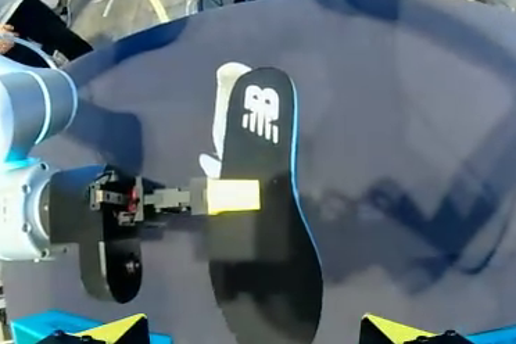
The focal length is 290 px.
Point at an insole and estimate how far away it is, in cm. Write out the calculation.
Position in the image: (265, 218)
Endpoints: (206, 224), (300, 211)
Size in the image = √((300 − 206)² + (224 − 211)²) = 95 px
True size ≈ 7.3 cm
Depth = focal length × true size / size in the image = 290 × 7.3 / 95 = 22.3 cm
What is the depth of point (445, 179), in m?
0.390
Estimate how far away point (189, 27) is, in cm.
50.8
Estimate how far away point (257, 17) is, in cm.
47.3
